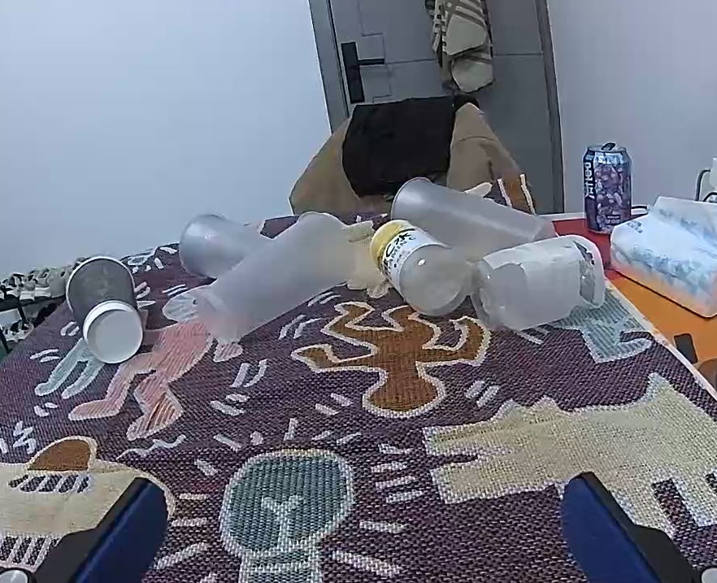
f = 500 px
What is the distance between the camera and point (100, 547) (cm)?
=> Somewhere near 8 cm.
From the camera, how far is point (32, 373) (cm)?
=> I'd estimate 45 cm.
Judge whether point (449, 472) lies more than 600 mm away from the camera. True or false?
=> false
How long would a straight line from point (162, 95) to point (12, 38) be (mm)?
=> Around 849 mm, point to point.
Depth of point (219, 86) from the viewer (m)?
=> I'd say 1.77 m.
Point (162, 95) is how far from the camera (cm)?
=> It's roughly 177 cm from the lens.
